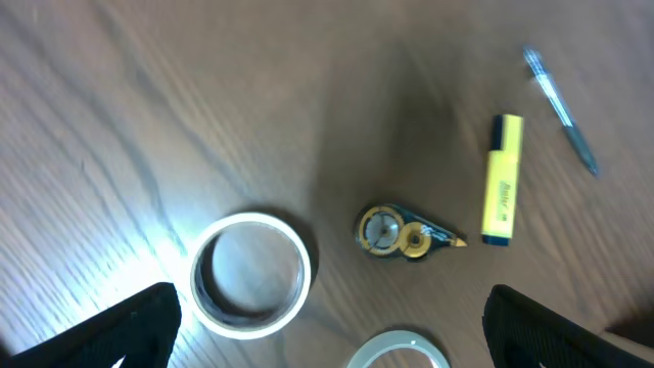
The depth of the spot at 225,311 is 26.0 centimeters.
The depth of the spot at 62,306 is 24.2 centimeters.
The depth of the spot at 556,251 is 31.1 centimeters.
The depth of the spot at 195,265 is 24.7 centimeters.
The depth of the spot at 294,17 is 27.9 centimeters.
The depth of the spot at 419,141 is 29.2 centimeters.
